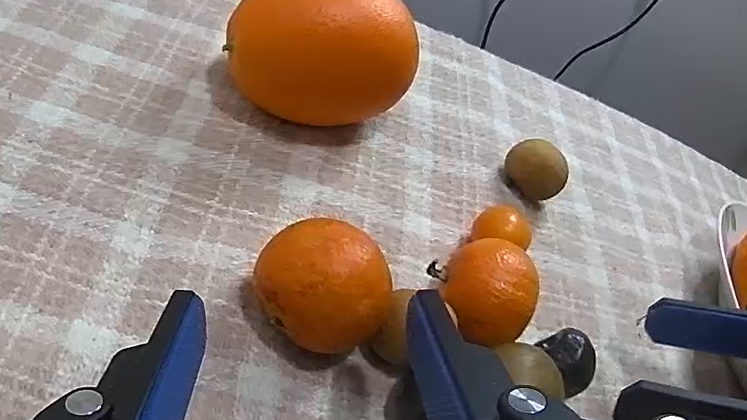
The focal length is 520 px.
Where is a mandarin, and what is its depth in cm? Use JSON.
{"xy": [323, 283], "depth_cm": 13.0}
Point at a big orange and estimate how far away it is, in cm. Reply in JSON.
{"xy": [323, 44], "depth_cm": 17.8}
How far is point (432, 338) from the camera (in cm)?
10.0
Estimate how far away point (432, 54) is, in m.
0.28
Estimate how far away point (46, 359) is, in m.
0.12
